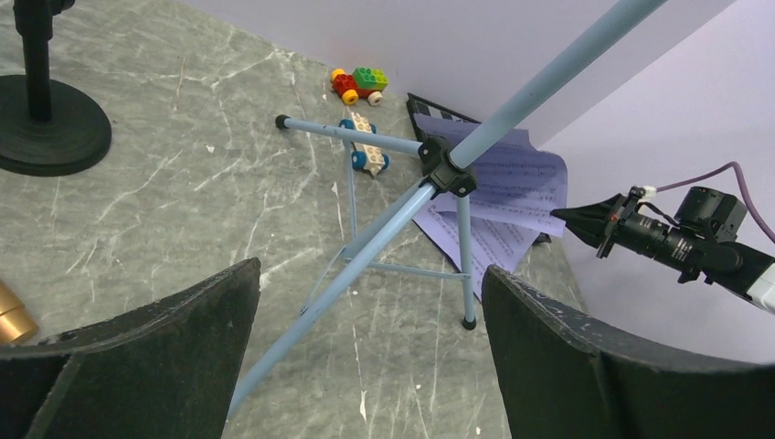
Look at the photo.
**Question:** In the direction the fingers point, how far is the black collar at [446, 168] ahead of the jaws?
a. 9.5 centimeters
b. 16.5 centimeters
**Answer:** b

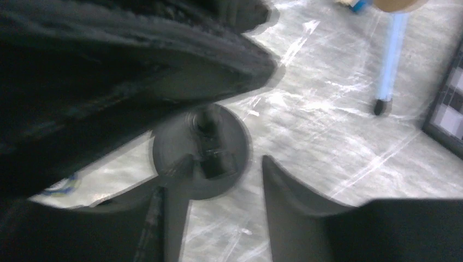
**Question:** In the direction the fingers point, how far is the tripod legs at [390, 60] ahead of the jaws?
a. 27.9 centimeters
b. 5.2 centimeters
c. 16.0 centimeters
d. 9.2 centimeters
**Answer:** c

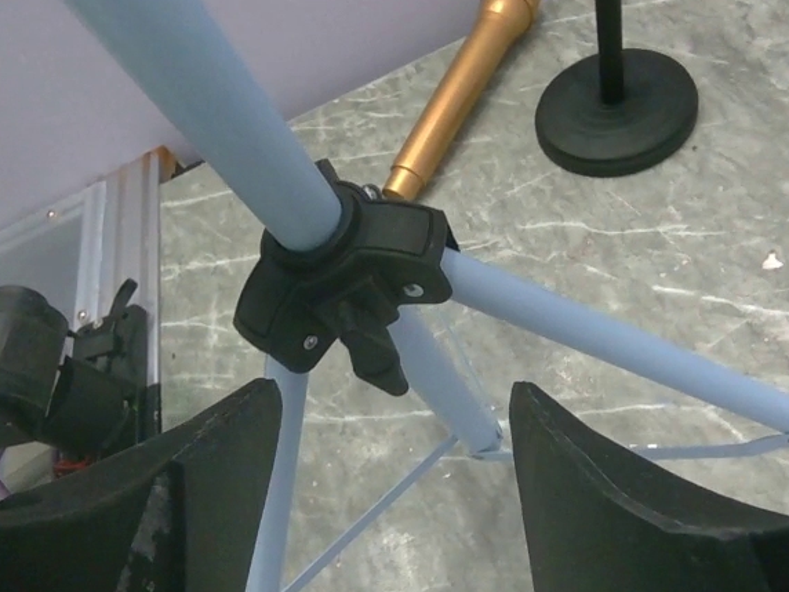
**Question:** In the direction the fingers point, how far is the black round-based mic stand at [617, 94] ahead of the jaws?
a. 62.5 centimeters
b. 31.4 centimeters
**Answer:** b

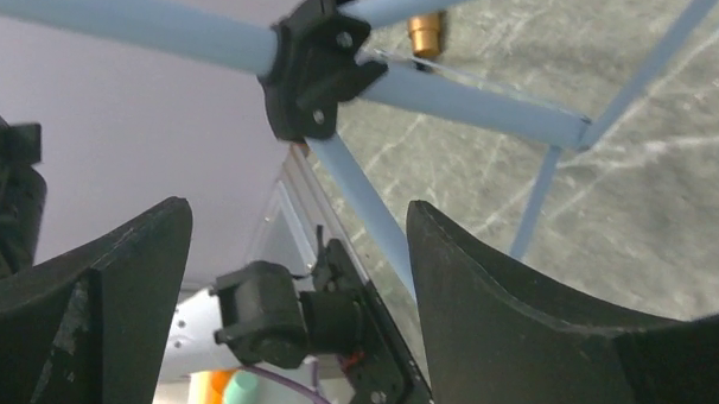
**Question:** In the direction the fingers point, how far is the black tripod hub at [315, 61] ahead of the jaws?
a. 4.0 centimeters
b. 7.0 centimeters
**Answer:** b

